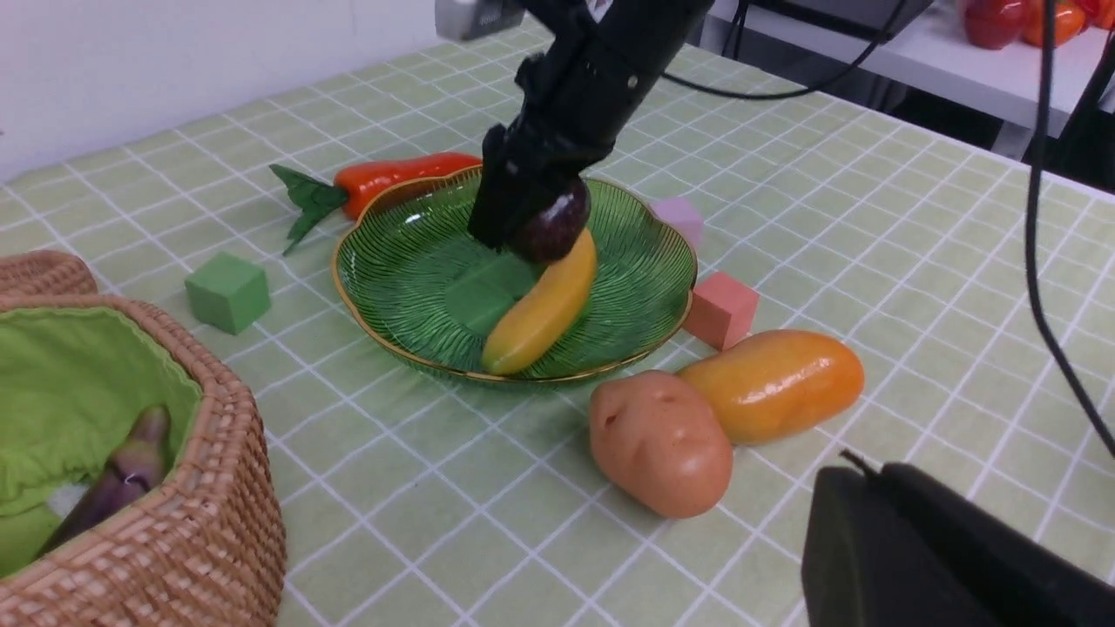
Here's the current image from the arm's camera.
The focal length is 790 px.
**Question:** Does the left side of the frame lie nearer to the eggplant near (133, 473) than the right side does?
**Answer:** Yes

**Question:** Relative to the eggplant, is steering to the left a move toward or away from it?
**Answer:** Toward

